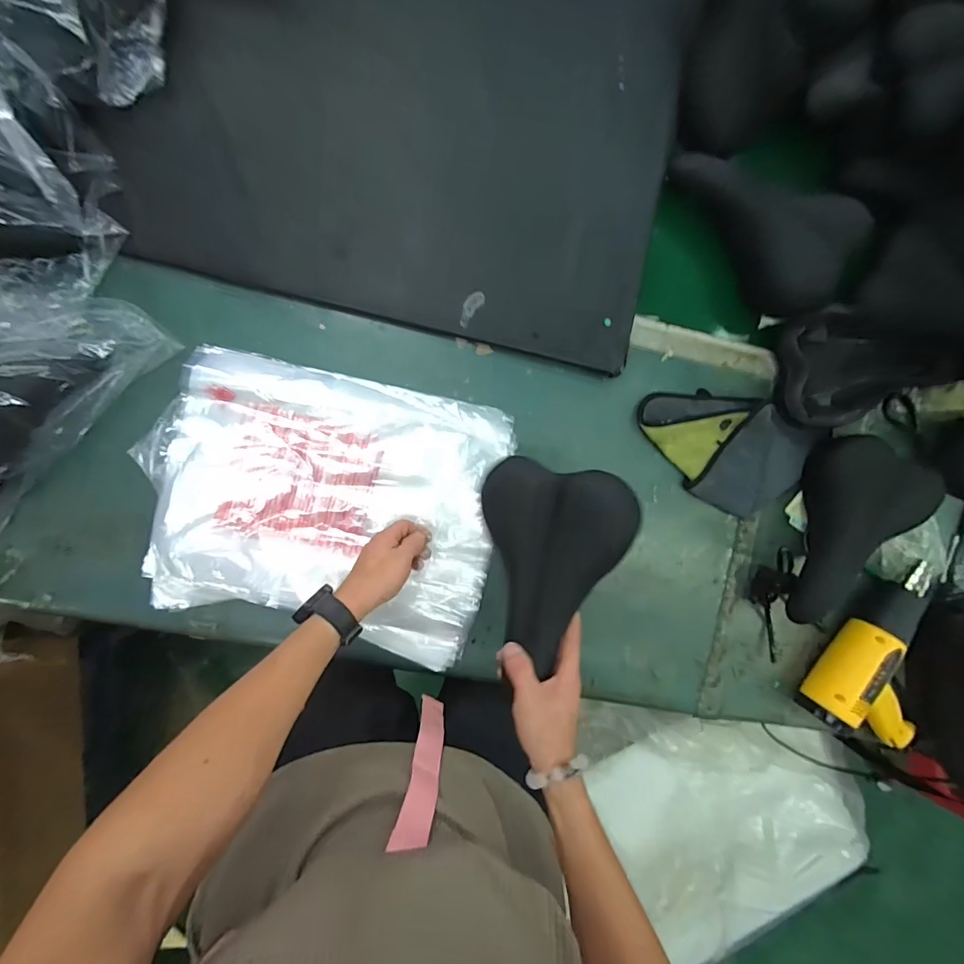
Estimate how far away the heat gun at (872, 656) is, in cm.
64.9
